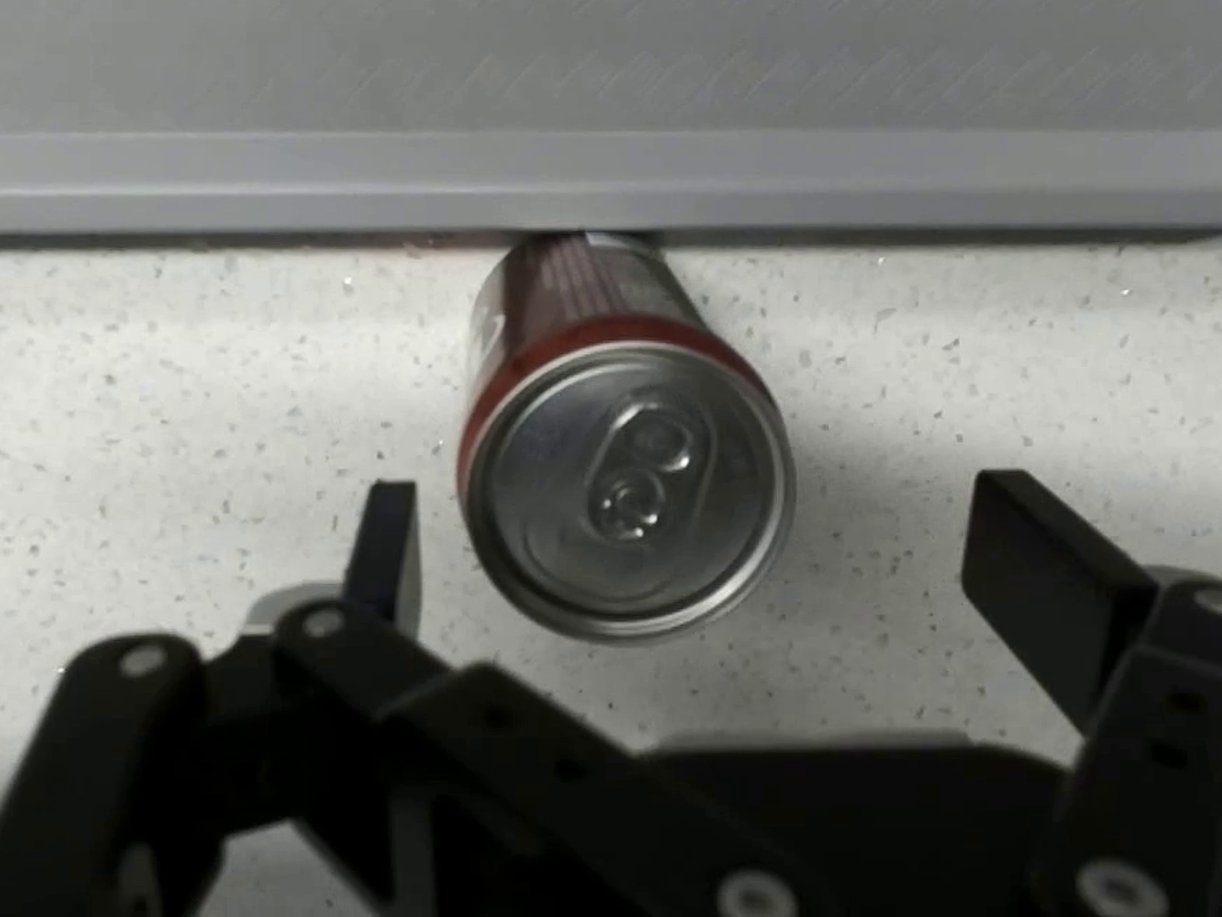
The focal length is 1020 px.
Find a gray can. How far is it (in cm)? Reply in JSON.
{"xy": [626, 487], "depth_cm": 16.8}
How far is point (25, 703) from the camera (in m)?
0.301
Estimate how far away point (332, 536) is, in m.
0.284
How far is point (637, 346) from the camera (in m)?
0.161
